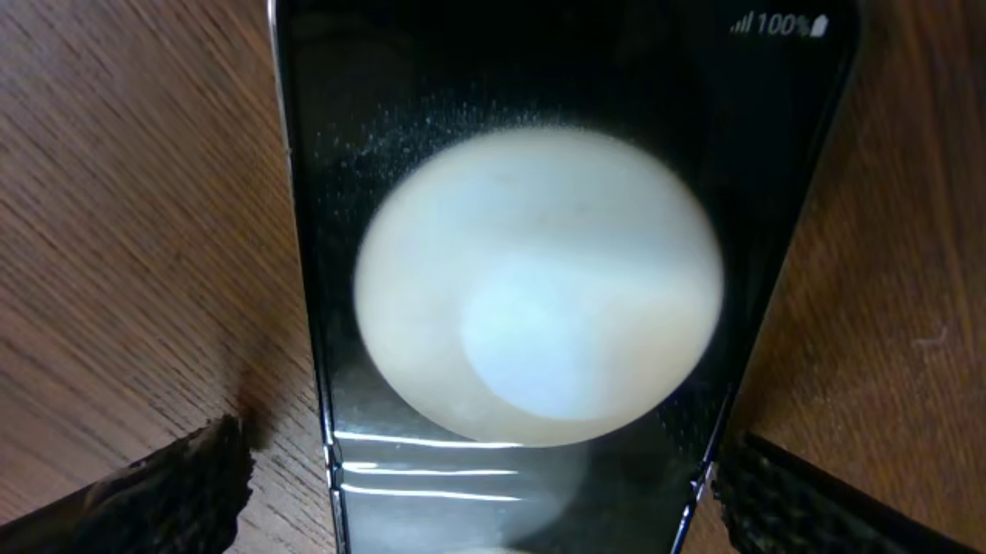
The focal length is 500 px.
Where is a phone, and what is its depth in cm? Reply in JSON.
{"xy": [700, 77], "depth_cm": 7.0}
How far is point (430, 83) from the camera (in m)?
0.070
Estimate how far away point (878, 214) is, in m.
0.084
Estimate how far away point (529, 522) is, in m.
0.106
